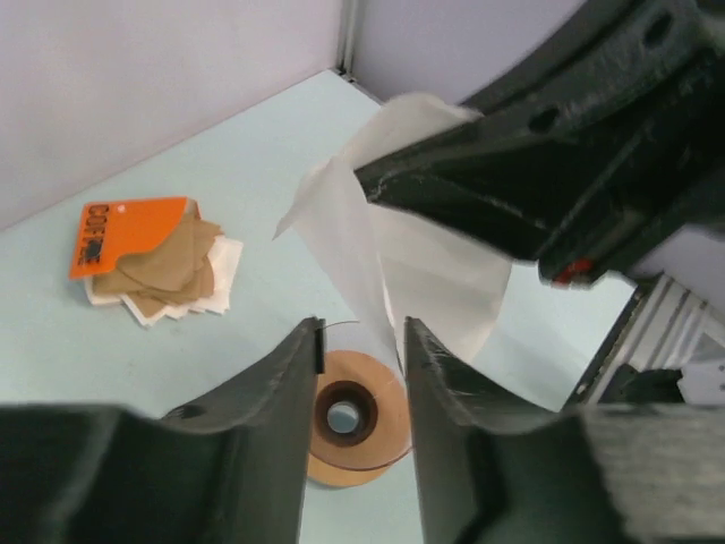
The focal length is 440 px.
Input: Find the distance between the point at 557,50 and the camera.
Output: About 13.6 centimeters
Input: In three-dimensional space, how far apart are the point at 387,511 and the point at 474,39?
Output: About 71.4 centimeters
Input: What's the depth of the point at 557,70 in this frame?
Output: About 13.5 centimeters
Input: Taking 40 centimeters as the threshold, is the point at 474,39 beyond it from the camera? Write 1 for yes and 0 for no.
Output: 1
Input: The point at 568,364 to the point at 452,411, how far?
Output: About 62.3 centimeters
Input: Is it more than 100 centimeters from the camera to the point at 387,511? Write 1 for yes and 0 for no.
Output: 0
